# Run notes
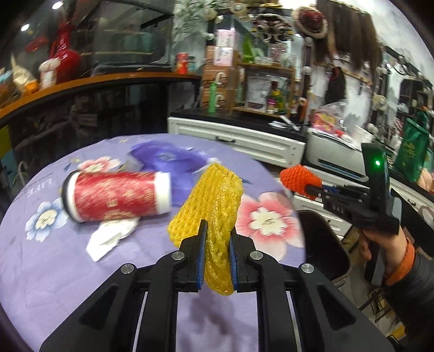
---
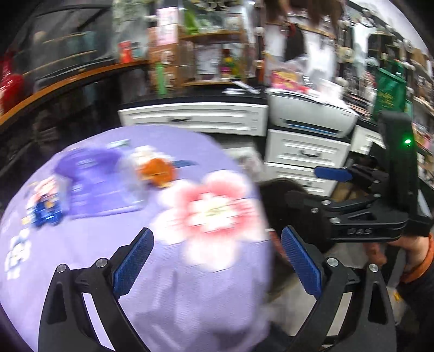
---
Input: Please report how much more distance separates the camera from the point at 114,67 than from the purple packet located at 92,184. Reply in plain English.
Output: Looks like 0.433 m.
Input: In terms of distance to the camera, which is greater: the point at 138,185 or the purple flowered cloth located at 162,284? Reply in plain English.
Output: The more distant is the point at 138,185.
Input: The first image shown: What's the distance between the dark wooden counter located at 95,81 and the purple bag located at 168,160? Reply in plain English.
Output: 0.583 m
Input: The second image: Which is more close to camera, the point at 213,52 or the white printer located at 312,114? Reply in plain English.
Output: That would be the white printer located at 312,114.
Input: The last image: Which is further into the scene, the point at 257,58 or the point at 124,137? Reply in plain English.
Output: The point at 257,58 sits farther back.
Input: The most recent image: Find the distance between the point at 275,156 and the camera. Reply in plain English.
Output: 0.768 m from the camera.
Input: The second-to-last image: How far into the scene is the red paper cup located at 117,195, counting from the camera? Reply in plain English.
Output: About 0.198 m from the camera.
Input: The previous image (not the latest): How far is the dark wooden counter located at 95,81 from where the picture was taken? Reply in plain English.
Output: Looks like 0.446 m.
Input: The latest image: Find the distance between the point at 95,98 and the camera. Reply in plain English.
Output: 1.108 m, roughly.
